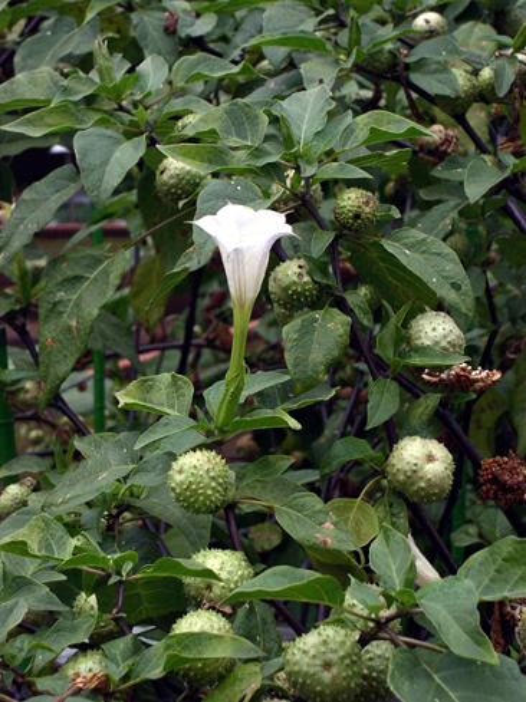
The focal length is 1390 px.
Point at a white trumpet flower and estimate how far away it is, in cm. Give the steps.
Location: (243, 280)
Edges: (226, 429), (249, 208)
Apparent size = sqrt((249 - 226)^2 + (429 - 208)^2) = 222 px
True size: about 11.8 cm
Depth = focal length * true size / apparent size = 1390 * 11.8 / 222 = 73.9 cm
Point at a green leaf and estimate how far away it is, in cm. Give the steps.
Location: (72, 310)
Edges: (40, 406), (97, 250)
Apparent size = sqrt((97 - 40)^2 + (406 - 250)^2) = 166 px
True size: about 11.0 cm
Depth = focal length * true size / apparent size = 1390 * 11.0 / 166 = 92.1 cm
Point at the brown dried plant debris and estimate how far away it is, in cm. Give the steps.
Location: (463, 378)
Edges: (421, 376), (500, 378)
Apparent size = sqrt((500 - 421)^2 + (378 - 376)^2) = 79 px
True size: about 4.5 cm
Depth = focal length * true size / apparent size = 1390 * 4.5 / 79 = 79.2 cm
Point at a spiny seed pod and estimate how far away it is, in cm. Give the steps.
Location: (211, 663)
Edges: (201, 609), (209, 684)
Apparent size = sqrt((209 - 201)^2 + (684 - 609)^2) = 75 px
True size: about 3.7 cm
Depth = focal length * true size / apparent size = 1390 * 3.7 / 75 = 68.6 cm
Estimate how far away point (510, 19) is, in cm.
104.8
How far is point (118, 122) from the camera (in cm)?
89.2
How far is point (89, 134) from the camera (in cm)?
87.5
